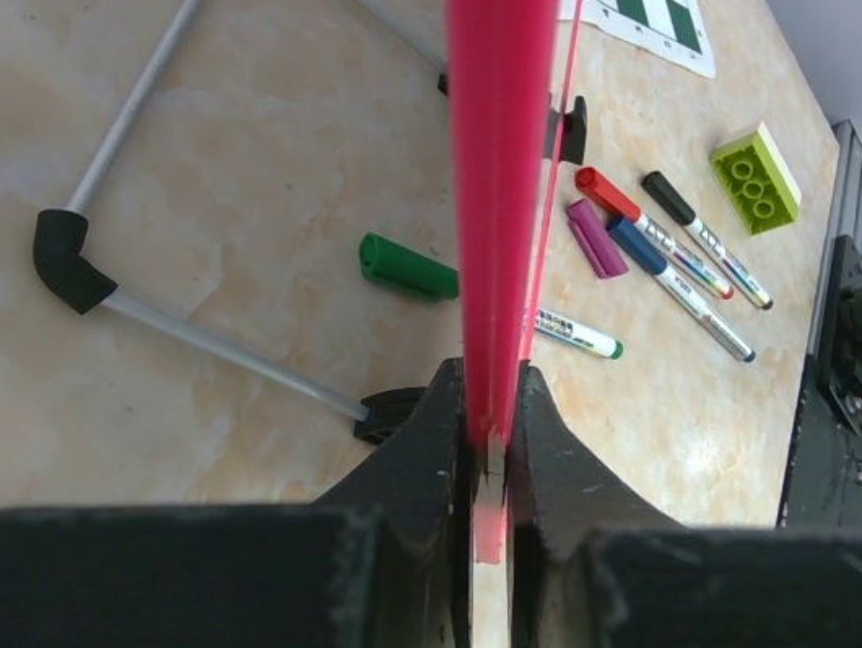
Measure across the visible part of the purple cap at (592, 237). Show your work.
Physical size ~ 3.9 cm
Edges: (574, 204), (614, 275)
Size in the image = sqrt((614 - 574)**2 + (275 - 204)**2) = 81 px
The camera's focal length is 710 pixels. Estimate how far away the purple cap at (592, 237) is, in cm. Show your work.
Depth = focal length * physical size / size in the image = 710 * 3.9 / 81 = 34.2 cm
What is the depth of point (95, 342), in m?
0.17
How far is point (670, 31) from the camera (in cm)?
48.7
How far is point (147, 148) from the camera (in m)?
0.20
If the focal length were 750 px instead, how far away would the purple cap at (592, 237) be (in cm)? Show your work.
Depth = focal length * physical size / size in the image = 750 * 3.9 / 81 = 36.1 cm
